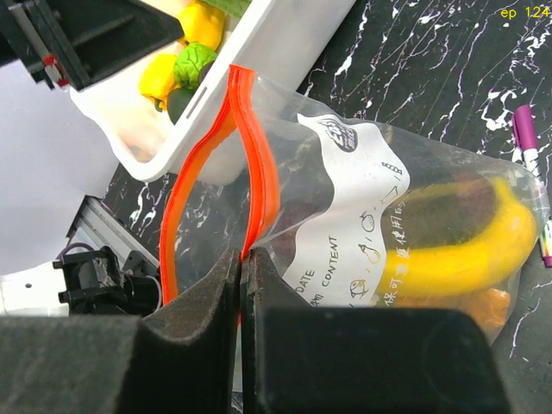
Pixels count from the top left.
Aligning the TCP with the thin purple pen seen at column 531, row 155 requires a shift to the right.
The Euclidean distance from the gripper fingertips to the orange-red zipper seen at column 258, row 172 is 33 mm.
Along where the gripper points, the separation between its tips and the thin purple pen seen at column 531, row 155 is 151 mm.
